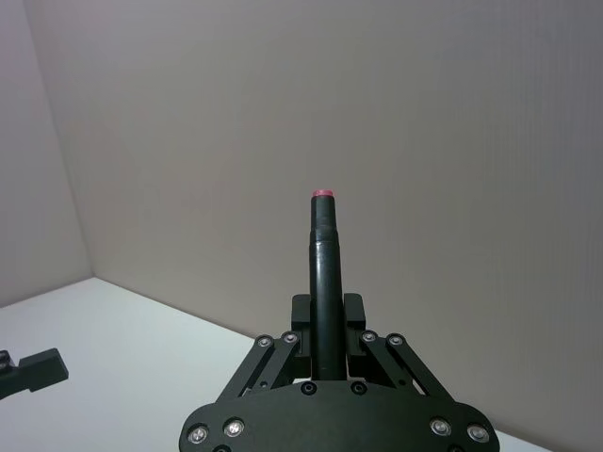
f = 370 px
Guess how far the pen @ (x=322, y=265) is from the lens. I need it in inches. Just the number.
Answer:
6.8
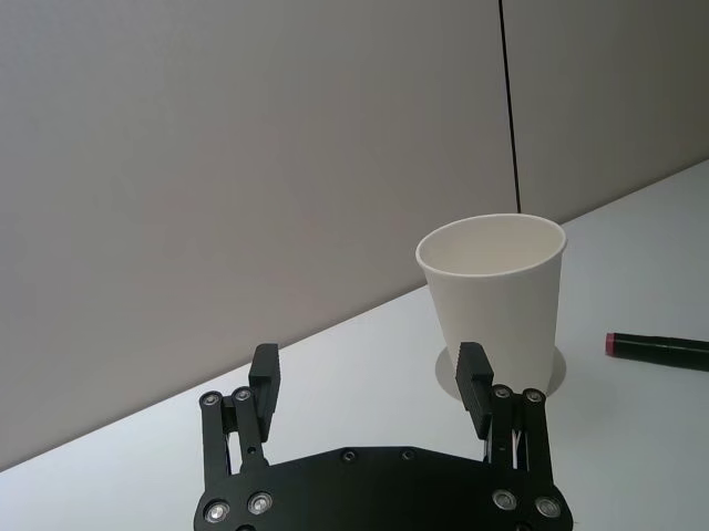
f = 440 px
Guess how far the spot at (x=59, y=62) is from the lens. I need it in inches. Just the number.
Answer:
11.6
